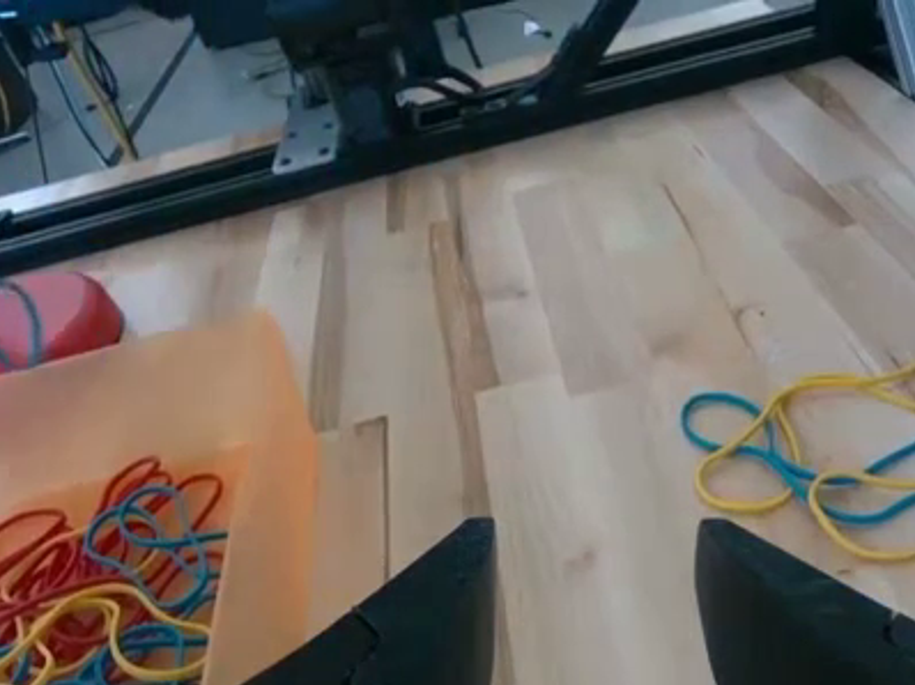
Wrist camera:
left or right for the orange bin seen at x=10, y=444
Left.
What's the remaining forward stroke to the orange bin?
231 millimetres.
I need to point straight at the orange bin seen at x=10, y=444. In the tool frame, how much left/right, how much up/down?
261 millimetres to the left, then 76 millimetres down.
